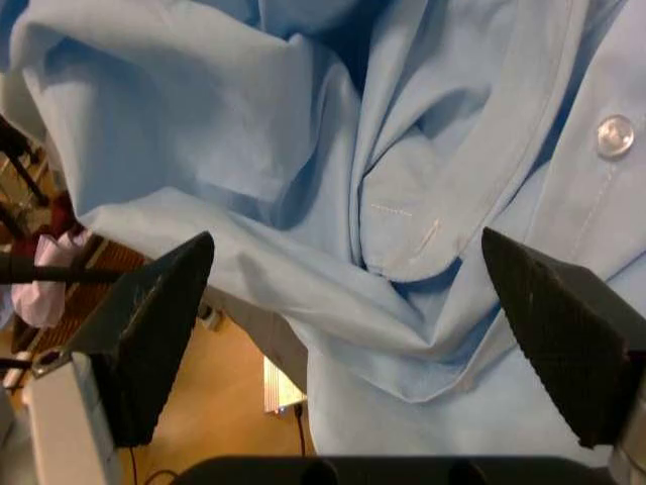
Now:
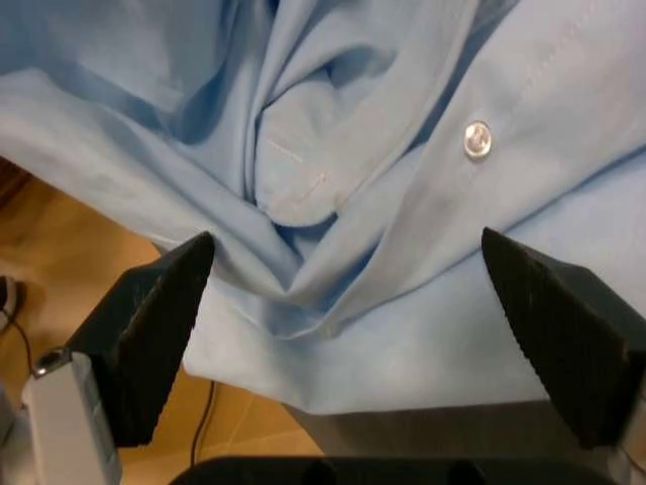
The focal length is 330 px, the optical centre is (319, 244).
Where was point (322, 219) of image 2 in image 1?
[445, 267]
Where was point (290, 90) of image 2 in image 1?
[387, 152]
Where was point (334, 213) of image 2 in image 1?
[457, 258]
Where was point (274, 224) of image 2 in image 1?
[392, 283]
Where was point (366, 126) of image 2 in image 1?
[476, 164]
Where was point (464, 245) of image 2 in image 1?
[625, 257]
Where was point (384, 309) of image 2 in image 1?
hidden
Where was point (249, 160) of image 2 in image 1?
[355, 227]
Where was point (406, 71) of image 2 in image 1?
[509, 99]
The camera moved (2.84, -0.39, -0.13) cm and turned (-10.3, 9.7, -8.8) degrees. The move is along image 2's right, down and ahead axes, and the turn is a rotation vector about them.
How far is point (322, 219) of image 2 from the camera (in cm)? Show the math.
In image 1: (445, 267)
Lens distortion: small
Without the rotation = (445, 267) rotated by (10.3, -9.7, 8.8) degrees = (384, 222)
Shift in x = 384 - 322 = 62 px
Pixels from centre = 384 - 319 = 65 px
Depth = (focal length × move right - pixels from centre × move ahead) / shift = (330 × 2.84 - 65 × (-0.13)) / 62 = (937.2 - (-8.45)) / 62 = 945.65 / 62 = 15.3 cm
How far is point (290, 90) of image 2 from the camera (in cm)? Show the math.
In image 1: (387, 152)
Lens distortion: small, but non-square pixels can throw off triangulation
Depth ≈ 16.5 cm
